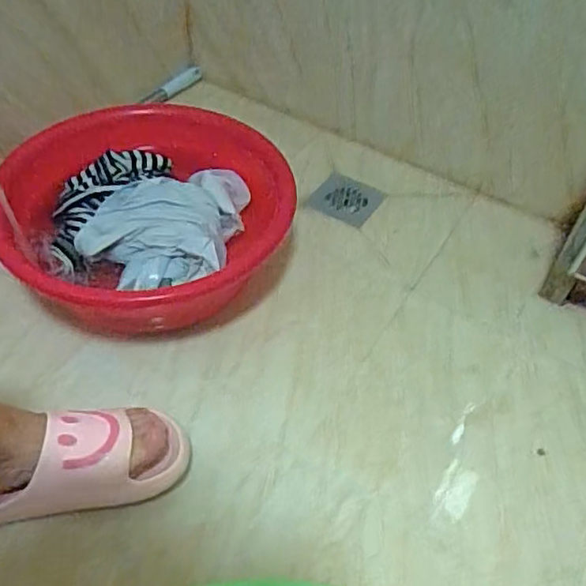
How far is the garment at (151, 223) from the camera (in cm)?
76.2
